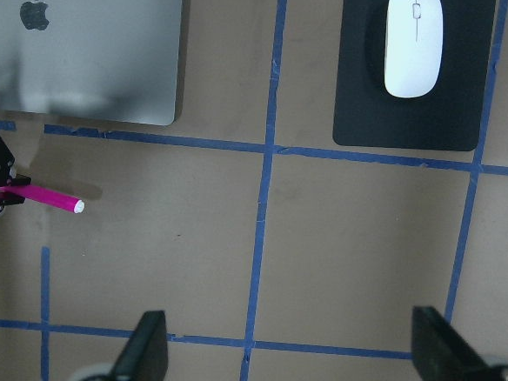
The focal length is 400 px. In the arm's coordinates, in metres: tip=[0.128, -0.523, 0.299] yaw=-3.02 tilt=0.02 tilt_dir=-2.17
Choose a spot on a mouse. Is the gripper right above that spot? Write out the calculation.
Mouse: pixel (414, 16)
Where the gripper would land: (264, 196)
Offset right in the image: about 0.157 m
Offset up in the image: about 0.189 m
Image right, in the arm's axes = (cos(yaw), sin(yaw)) = (cos(-3.02), sin(-3.02)) = (-0.993, -0.121)
Image up, in the arm's axes = (-sin(yaw), cos(yaw)) = (0.121, -0.993)
Move = offset right * image right + offset up * image up = 0.157 * (-0.993, -0.121) + 0.189 * (0.121, -0.993) = (-0.133, -0.207) m
Goal = tip + move = (0.128, -0.523) + (-0.133, -0.207) = (-0.005, -0.730) m
Distance to move = sqrt((-0.133)^2 + (-0.207)^2) = 0.246 m
Lined up (within 0.02 m)? 0.246 >= 0.02, so no
